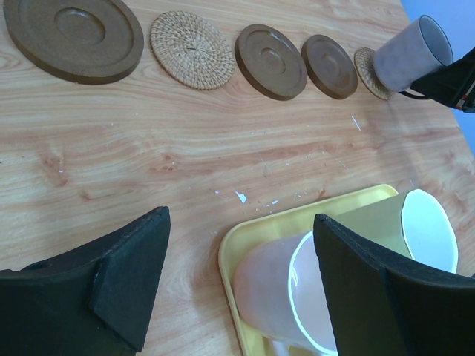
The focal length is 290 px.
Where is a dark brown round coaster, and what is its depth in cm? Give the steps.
Pixel: (269, 61)
Opposite edges: (243, 30), (297, 94)
Size in the image = sqrt((297 - 243)^2 + (94 - 30)^2) = 84 px
Physical size ≈ 10.6 cm
Distance = focal length * physical size / size in the image = 290 * 10.6 / 84 = 36.6 cm
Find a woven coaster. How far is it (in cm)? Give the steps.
Pixel: (190, 48)
Opposite edges: (158, 17), (224, 83)
Size in the image = sqrt((224 - 158)^2 + (83 - 17)^2) = 93 px
Physical size ≈ 9.9 cm
Distance = focal length * physical size / size in the image = 290 * 9.9 / 93 = 30.9 cm
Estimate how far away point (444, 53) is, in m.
0.448
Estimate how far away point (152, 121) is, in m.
0.277
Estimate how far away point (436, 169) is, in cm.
53.3
